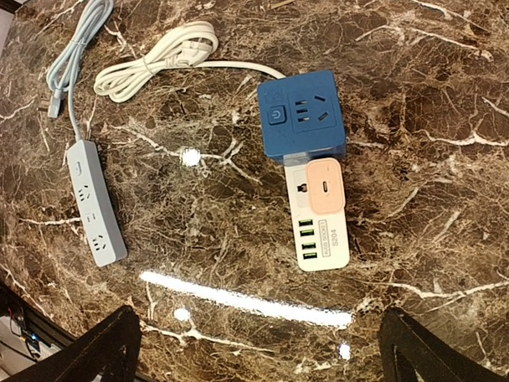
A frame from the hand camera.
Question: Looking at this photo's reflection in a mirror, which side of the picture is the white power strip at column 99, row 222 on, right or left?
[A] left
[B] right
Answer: B

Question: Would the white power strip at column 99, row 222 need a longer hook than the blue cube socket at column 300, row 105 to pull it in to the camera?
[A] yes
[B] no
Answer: A

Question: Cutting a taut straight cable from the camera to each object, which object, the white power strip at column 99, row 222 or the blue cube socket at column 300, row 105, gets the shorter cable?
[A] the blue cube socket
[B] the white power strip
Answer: A

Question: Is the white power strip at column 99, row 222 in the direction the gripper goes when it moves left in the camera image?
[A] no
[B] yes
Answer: B

